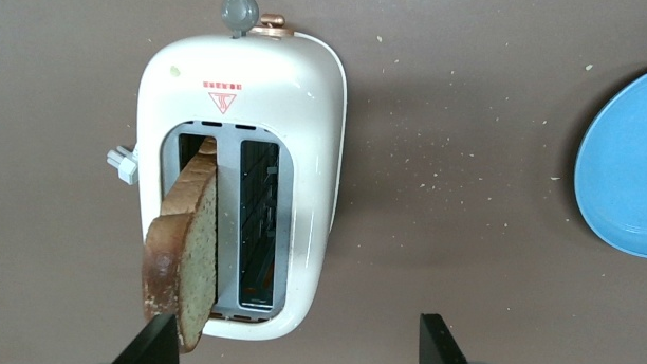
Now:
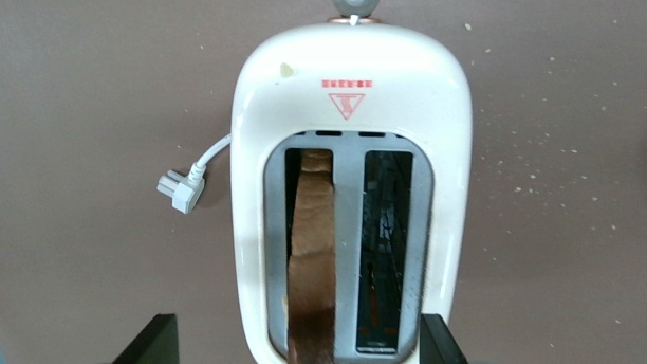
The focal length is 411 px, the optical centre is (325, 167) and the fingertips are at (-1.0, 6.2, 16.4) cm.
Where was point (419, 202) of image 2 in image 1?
[284, 184]
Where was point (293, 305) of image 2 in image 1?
[147, 251]
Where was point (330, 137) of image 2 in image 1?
[213, 126]
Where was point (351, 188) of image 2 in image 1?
[230, 169]
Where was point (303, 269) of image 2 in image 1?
[161, 225]
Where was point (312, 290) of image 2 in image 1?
[163, 240]
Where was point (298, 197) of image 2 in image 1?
[182, 172]
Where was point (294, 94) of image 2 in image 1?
[182, 91]
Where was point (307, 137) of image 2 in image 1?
[194, 125]
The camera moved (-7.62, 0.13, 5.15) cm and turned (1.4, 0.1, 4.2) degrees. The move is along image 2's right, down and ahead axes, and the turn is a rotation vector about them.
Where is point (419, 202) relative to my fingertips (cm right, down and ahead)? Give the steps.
Match in image 1: (284, 184)
Lens distortion: small
With the camera's turn undone = (284, 184) rotated by (-1.4, -0.1, -4.2) degrees = (285, 197)
Parallax in x = 285 - 419 = -134 px
Pixels from centre = 285 - 325 = -40 px
Depth = (focal length * move right - pixels from centre * move ahead) / parallax = (411 * (-7.62) - (-40) * 5.15) / (-134) = (-3131.82 - (-206)) / (-134) = -2925.82 / (-134) = 21.8 cm
Right of the camera = (x - centre x) * depth / focal length = (419 - 325) * 21.8 / 411 = 5.0 cm
Down from the camera = (y - centre y) * depth / focal length = (202 - 167) * 21.8 / 411 = 1.9 cm
Offset = (right, down, depth) - fingertips = (5.0, 1.9, 21.8) - (-1.0, 6.2, 16.4) = (6.0, -4.3, 5.4) cm
Between the fingers? no
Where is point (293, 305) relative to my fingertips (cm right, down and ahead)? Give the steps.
Match in image 1: (147, 251)
Lens distortion: small
With the camera's turn undone = (147, 251) rotated by (-1.4, -0.1, -4.2) degrees = (152, 275)
Parallax in x = 152 - 293 = -141 px
Pixels from centre = 152 - 325 = -173 px
Depth = (focal length * move right - pixels from centre * move ahead) / parallax = (411 * (-7.62) - (-173) * 5.15) / (-141) = (-3131.82 - (-890.95)) / (-141) = -2240.87 / (-141) = 15.9 cm
Right of the camera = (x - centre x) * depth / focal length = (293 - 325) * 15.9 / 411 = -1.2 cm
Down from the camera = (y - centre y) * depth / focal length = (305 - 167) * 15.9 / 411 = 5.3 cm
Offset = (right, down, depth) - fingertips = (-1.2, 5.3, 15.9) - (-1.0, 6.2, 16.4) = (-0.2, -0.9, -0.5) cm
Between the fingers? yes
